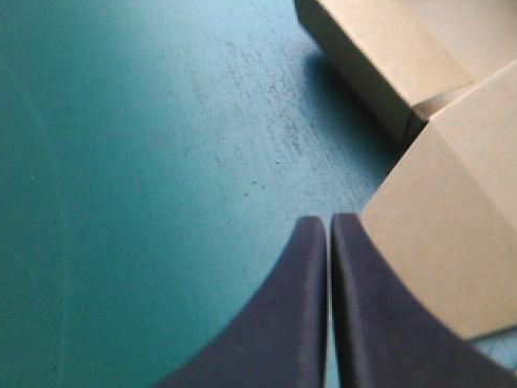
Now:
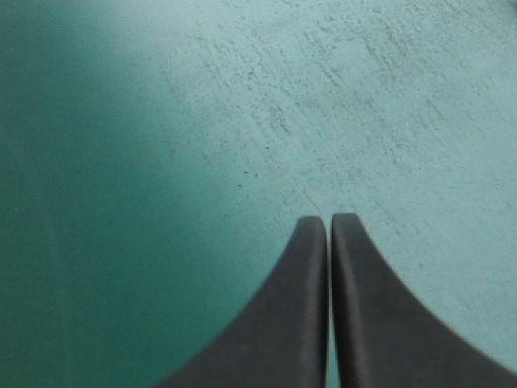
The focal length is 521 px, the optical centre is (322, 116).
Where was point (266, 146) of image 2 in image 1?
[277, 161]
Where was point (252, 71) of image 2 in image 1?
[274, 85]
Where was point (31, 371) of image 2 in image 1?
[26, 336]
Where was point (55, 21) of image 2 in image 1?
[92, 0]
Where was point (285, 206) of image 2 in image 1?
[287, 222]
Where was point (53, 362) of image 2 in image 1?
[49, 330]
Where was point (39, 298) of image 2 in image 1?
[43, 267]
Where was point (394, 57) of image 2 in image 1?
hidden
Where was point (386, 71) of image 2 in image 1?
hidden
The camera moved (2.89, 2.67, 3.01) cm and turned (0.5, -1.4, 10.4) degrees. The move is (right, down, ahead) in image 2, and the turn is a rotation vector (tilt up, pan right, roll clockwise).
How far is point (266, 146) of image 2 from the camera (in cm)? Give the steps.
Match in image 1: (277, 161)
Lens distortion: small
Corrected for the turn = (277, 161) rotated by (-0.5, 1.4, -10.4) degrees = (299, 172)
Shift in x = 299 − 266 = 33 px
Pixels from centre = 299 − 322 = -23 px
Depth = (focal length × move right − pixels from centre × move ahead) ÷ shift = (521 × 2.89 − (-23) × 3.01) ÷ 33 = (1505.69 − (-69.23)) ÷ 33 = 1574.92 ÷ 33 = 47.7 cm
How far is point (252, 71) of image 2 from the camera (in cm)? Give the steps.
Match in image 1: (274, 85)
Lens distortion: small
Corrected for the turn = (274, 85) rotated by (-0.5, 1.4, -10.4) degrees = (282, 98)
Shift in x = 282 − 252 = 30 px
Pixels from centre = 282 − 322 = -40 px
Depth = (focal length × move right − pixels from centre × move ahead) ÷ shift = (521 × 2.89 − (-40) × 3.01) ÷ 30 = (1505.69 − (-120.4)) ÷ 30 = 1626.09 ÷ 30 = 54.2 cm
